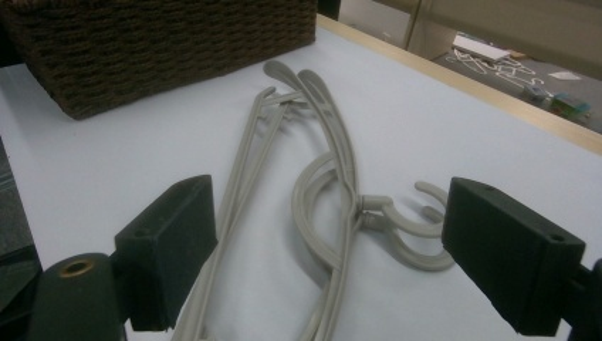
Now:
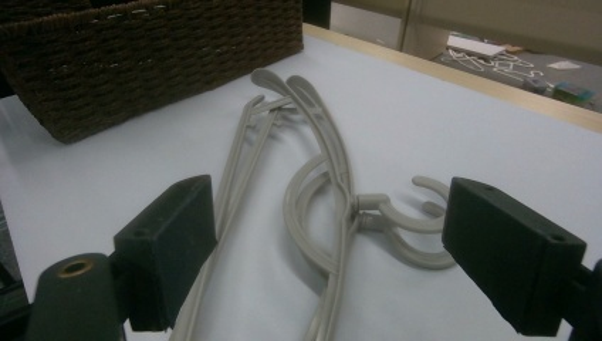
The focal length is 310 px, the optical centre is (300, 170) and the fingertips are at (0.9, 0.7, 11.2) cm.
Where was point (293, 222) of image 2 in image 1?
[300, 216]
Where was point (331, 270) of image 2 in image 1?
[335, 265]
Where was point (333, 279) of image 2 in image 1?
[336, 274]
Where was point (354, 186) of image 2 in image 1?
[359, 186]
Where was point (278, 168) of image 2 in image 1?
[287, 161]
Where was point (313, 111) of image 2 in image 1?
[322, 107]
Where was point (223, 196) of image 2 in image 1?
[234, 186]
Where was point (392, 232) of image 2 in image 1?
[392, 233]
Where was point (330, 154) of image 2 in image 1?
[338, 152]
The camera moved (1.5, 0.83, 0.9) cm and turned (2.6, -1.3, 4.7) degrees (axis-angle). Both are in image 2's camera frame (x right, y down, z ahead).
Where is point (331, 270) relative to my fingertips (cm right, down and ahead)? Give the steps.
In image 1: (335, 265)
Lens distortion: small
Without the rotation = (335, 265) rotated by (-2.6, 1.3, -4.7) degrees = (351, 277)
Shift in x = 351 - 331 = 20 px
Pixels from centre = 351 - 300 = 51 px
Depth = (focal length × move right - pixels from centre × move ahead) / shift = (310 × 1.5 - 51 × 0.9) / 20 = (465 - 45.9) / 20 = 419.1 / 20 = 21.0 cm
Right of the camera = (x - centre x) × depth / focal length = (331 - 300) × 21.0 / 310 = 2.1 cm
Down from the camera = (y - centre y) × depth / focal length = (270 - 170) × 21.0 / 310 = 6.8 cm
Offset = (right, down, depth) - fingertips = (2.1, 6.8, 21.0) - (0.9, 0.7, 11.2) = (1.2, 6.1, 9.8) cm
Would the fingertips close on that exact spot? no
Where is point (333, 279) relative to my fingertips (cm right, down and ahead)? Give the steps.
In image 1: (336, 274)
Lens distortion: small
Without the rotation = (336, 274) rotated by (-2.6, 1.3, -4.7) degrees = (353, 287)
Shift in x = 353 - 333 = 20 px
Pixels from centre = 353 - 300 = 53 px
Depth = (focal length × move right - pixels from centre × move ahead) / shift = (310 × 1.5 - 53 × 0.9) / 20 = (465 - 47.7) / 20 = 417.3 / 20 = 20.9 cm
Right of the camera = (x - centre x) × depth / focal length = (333 - 300) × 20.9 / 310 = 2.2 cm
Down from the camera = (y - centre y) × depth / focal length = (279 - 170) × 20.9 / 310 = 7.3 cm
Offset = (right, down, depth) - fingertips = (2.2, 7.3, 20.9) - (0.9, 0.7, 11.2) = (1.3, 6.6, 9.7) cm
Would the fingertips close on that exact spot? no
